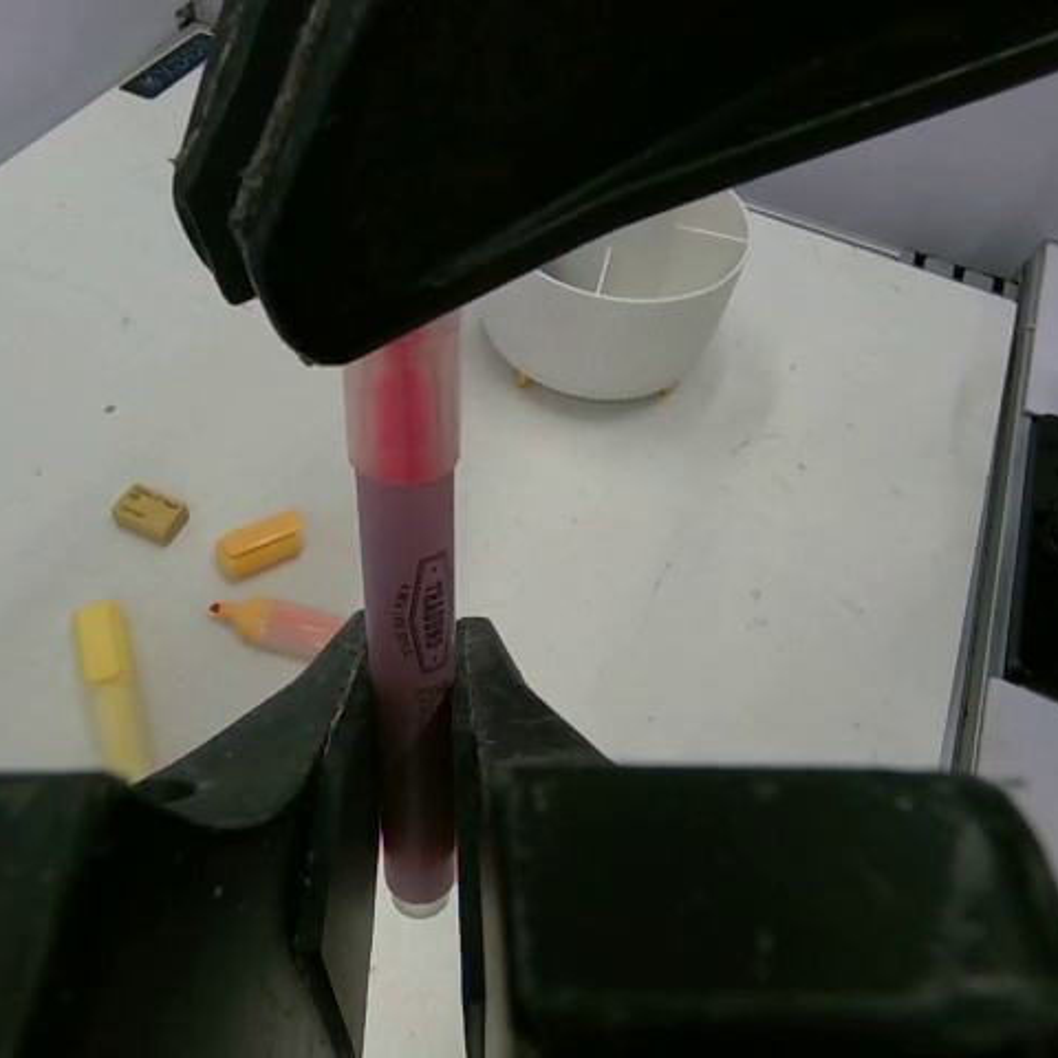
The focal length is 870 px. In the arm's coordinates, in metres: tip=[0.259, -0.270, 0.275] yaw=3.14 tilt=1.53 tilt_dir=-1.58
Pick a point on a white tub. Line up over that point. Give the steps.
White tub: pixel (618, 331)
Spot straight below the gripper: (407, 952)
Error right in the picture ≈ 0.101 m
Error up in the picture ≈ 0.289 m
Picture right, in the arm's axes = (cos(yaw), sin(yaw)) = (cos(3.14), sin(3.14)) = (-1.000, 0.002)
Picture up, in the arm's axes = (-sin(yaw), cos(yaw)) = (-0.002, -1.000)
Move = error right · picture right + error up · picture up = 0.101 · (-1.000, 0.002) + 0.289 · (-0.002, -1.000) = (-0.102, -0.289) m
Target = tip + move = (0.259, -0.270) + (-0.102, -0.289) = (0.157, -0.559) m
Length of the move = √((-0.102)² + (-0.289)²) = 0.306 m
Lined up already (within 0.02 m)? 0.306 ≥ 0.02, so no
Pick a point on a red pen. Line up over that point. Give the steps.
Red pen: pixel (411, 519)
Spot straight below the gripper: (407, 952)
Error right in the picture ≈ -0.002 m
Error up in the picture ≈ -0.018 m (measured in the arm's xy plane; from this camera angle, the point appears above the landing spot)
Picture right, in the arm's axes = (cos(yaw), sin(yaw)) = (cos(3.14), sin(3.14)) = (-1.000, 0.002)
Picture up, in the arm's axes = (-sin(yaw), cos(yaw)) = (-0.002, -1.000)
Move = error right · picture right + error up · picture up = -0.002 · (-1.000, 0.002) + (-0.018) · (-0.002, -1.000) = (0.002, 0.018) m
Target = tip + move = (0.259, -0.270) + (0.002, 0.018) = (0.261, -0.252) m
Length of the move = √(0.002² + 0.018²) = 0.018 m
Lined up already (within 0.02 m)? 0.018 < 0.02, so yes
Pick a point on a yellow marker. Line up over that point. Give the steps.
Yellow marker: pixel (109, 673)
Spot straight below the gripper: (407, 952)
Error right in the picture ≈ -0.140 m
Error up in the picture ≈ 0.110 m
Picture right, in the arm's axes = (cos(yaw), sin(yaw)) = (cos(3.14), sin(3.14)) = (-1.000, 0.002)
Picture up, in the arm's axes = (-sin(yaw), cos(yaw)) = (-0.002, -1.000)
Move = error right · picture right + error up · picture up = -0.140 · (-1.000, 0.002) + 0.110 · (-0.002, -1.000) = (0.140, -0.110) m
Target = tip + move = (0.259, -0.270) + (0.140, -0.110) = (0.399, -0.380) m
Length of the move = √(0.140² + (-0.110)²) = 0.178 m
Lined up already (within 0.02 m)? 0.178 ≥ 0.02, so no
